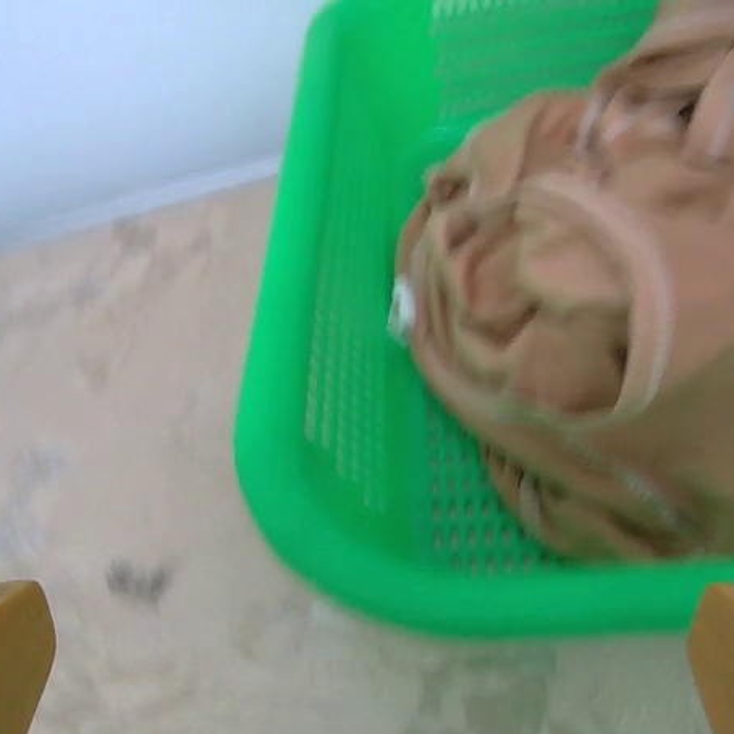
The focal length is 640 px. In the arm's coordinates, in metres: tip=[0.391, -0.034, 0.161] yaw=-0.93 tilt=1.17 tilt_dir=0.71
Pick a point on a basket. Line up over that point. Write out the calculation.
Basket: pixel (288, 421)
Spot straight below the gripper: below the picture
Error right in the picture: about -0.033 m
Error up in the picture: about 0.077 m
Picture right, in the arm's axes = (cos(yaw), sin(yaw)) = (cos(-0.93), sin(-0.93)) = (0.598, -0.802)
Picture up, in the arm's axes = (-sin(yaw), cos(yaw)) = (0.802, 0.598)
Move = error right * picture right + error up * picture up = -0.033 * (0.598, -0.802) + 0.077 * (0.802, 0.598) = (0.042, 0.073) m
Goal = tip + move = (0.391, -0.034) + (0.042, 0.073) = (0.433, 0.039) m
Length of the move = sqrt(0.042^2 + 0.073^2) = 0.084 m
Lined up before moving (within 0.02 m)? 0.084 >= 0.02, so no
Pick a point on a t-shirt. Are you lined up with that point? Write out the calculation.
T-shirt: pixel (611, 356)
Spot straight below the gripper: below the picture
Error right in the picture: about 0.070 m
Error up in the picture: about 0.115 m
Picture right, in the arm's axes = (cos(yaw), sin(yaw)) = (cos(-0.93), sin(-0.93)) = (0.598, -0.802)
Picture up, in the arm's axes = (-sin(yaw), cos(yaw)) = (0.802, 0.598)
Move = error right * picture right + error up * picture up = 0.070 * (0.598, -0.802) + 0.115 * (0.802, 0.598) = (0.134, 0.013) m
Goal = tip + move = (0.391, -0.034) + (0.134, 0.013) = (0.525, -0.021) m
Length of the move = sqrt(0.134^2 + 0.013^2) = 0.135 m
Lined up (within 0.02 m)? 0.135 >= 0.02, so no
